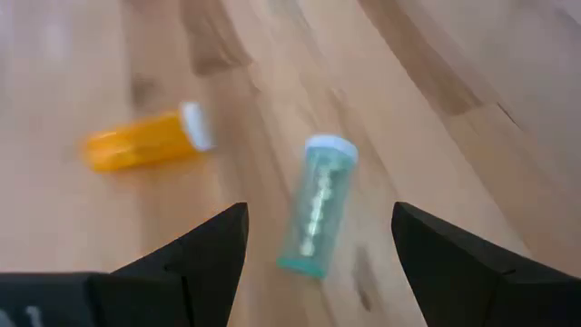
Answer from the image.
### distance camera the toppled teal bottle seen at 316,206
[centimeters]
Somewhere near 15.2 cm.

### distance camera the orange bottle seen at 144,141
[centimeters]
Somewhere near 15.4 cm.

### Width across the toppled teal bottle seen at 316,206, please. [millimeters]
Around 25 mm, I'd say.

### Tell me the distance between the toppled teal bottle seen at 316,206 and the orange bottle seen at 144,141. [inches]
approx 3.8 in

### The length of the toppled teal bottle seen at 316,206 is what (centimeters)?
Looks like 7.6 cm.

